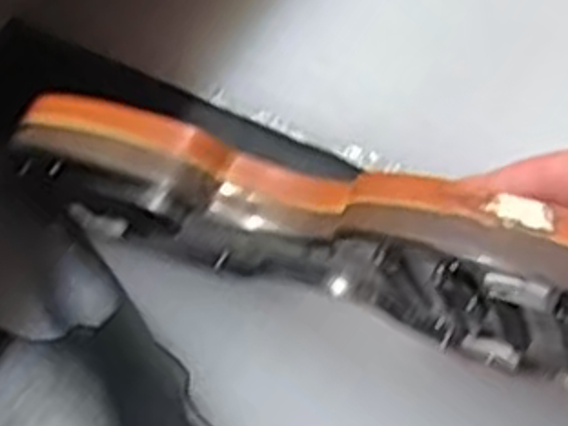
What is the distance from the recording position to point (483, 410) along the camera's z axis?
1.428 ft

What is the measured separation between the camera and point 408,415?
1.451 feet

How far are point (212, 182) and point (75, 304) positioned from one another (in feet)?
0.230

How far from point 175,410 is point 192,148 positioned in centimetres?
9.4

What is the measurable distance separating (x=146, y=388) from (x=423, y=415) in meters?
0.107

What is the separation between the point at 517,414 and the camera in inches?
16.99

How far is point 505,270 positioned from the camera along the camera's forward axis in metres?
0.321

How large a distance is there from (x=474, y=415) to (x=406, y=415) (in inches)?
1.00

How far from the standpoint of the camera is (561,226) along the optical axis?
318 millimetres

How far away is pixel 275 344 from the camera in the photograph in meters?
0.452

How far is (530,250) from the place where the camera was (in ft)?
1.045

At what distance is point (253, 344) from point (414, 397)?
2.53 inches

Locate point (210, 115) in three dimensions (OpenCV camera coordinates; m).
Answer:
(-0.031, -0.041, 0.497)

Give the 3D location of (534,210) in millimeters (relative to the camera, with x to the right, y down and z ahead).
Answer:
(69, -1, 320)

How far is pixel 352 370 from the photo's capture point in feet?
1.469

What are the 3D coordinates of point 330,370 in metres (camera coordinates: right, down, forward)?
(0.018, 0.060, 0.449)

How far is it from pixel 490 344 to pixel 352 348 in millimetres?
71

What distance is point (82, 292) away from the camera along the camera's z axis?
0.412 meters
